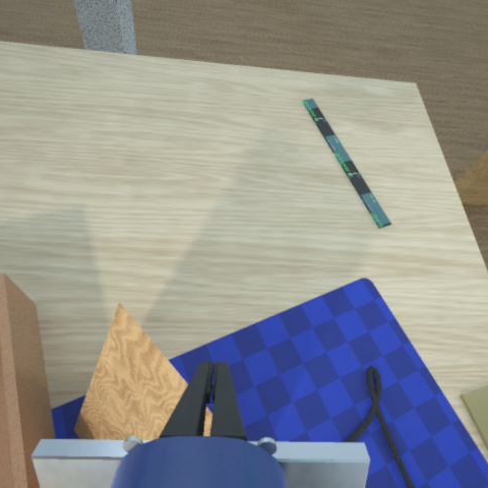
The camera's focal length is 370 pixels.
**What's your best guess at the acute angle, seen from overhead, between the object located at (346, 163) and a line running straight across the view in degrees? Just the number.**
69

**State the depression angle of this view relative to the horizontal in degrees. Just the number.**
60

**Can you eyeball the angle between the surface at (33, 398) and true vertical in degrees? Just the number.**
0

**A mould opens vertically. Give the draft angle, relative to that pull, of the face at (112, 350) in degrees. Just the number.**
23

